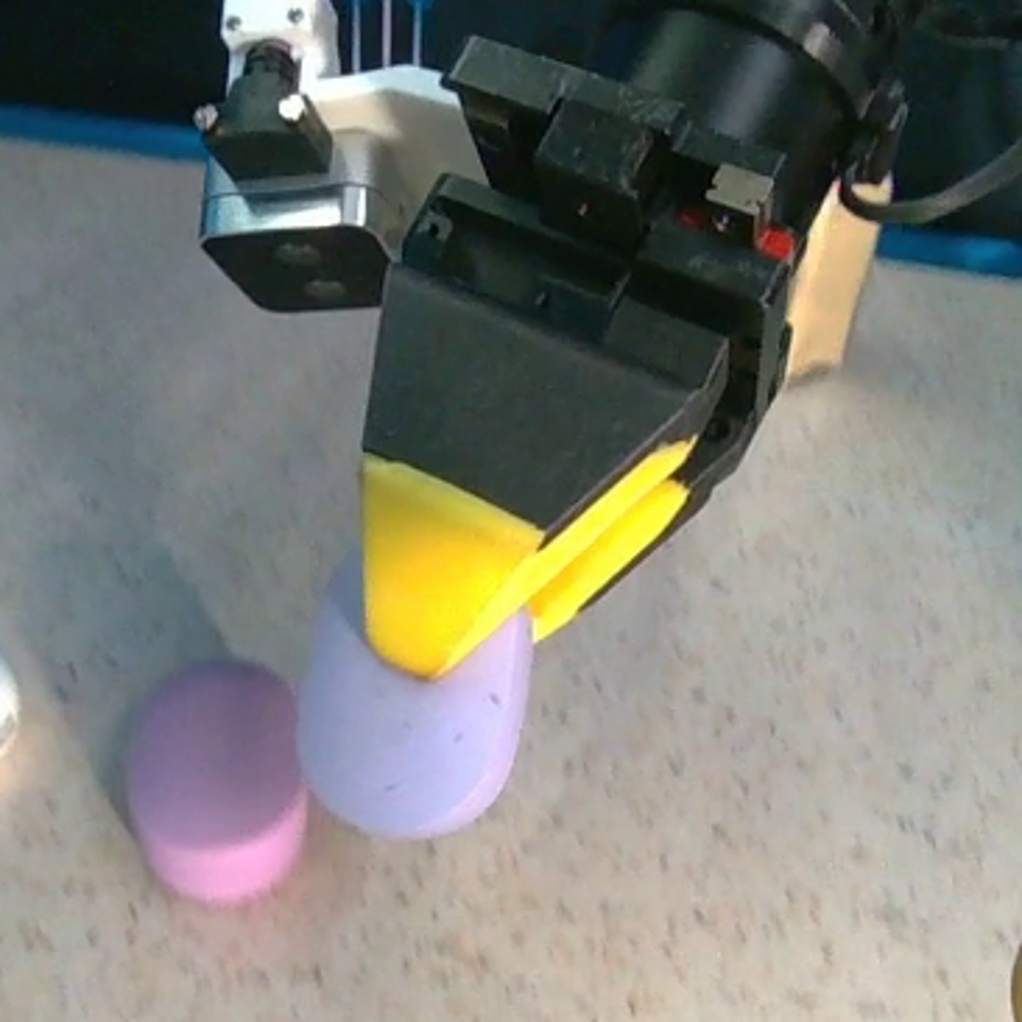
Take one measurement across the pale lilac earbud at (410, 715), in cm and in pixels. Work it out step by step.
Real size ≈ 4.1 cm
Opposite edges: (301, 693), (517, 738)
Size in the image = √((517 − 301)² + (738 − 693)²) = 221 px
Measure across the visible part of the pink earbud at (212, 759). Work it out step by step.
Real size ≈ 5.8 cm
Opposite edges: (199, 666), (232, 904)
Size in the image = √((232 − 199)² + (904 − 666)²) = 240 px
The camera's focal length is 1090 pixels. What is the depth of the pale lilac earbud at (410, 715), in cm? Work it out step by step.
Depth = focal length × real size ÷ size in the image = 1090 × 4.1 ÷ 221 = 20.2 cm
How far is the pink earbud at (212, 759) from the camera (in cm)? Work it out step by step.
Depth = focal length × real size ÷ size in the image = 1090 × 5.8 ÷ 240 = 26.3 cm
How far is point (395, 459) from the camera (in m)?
0.183
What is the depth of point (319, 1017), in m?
0.226
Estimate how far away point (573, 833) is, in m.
0.266
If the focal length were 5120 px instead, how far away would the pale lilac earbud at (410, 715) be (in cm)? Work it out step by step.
Depth = focal length × real size ÷ size in the image = 5120 × 4.1 ÷ 221 = 95.0 cm
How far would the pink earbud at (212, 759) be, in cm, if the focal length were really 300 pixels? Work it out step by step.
Depth = focal length × real size ÷ size in the image = 300 × 5.8 ÷ 240 = 7.2 cm
